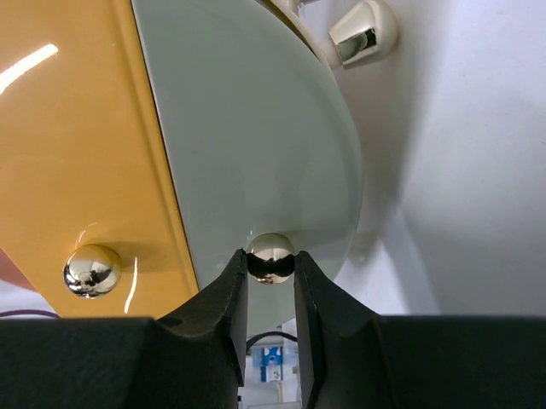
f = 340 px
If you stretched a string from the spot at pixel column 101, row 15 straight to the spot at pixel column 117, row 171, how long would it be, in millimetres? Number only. 48
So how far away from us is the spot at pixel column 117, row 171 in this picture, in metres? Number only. 0.116
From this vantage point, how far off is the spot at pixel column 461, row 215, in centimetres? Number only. 10.9
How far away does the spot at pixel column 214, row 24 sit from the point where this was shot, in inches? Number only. 3.7
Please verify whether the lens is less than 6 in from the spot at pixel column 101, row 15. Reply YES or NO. YES
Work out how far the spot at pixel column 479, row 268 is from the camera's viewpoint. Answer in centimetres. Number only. 10.1
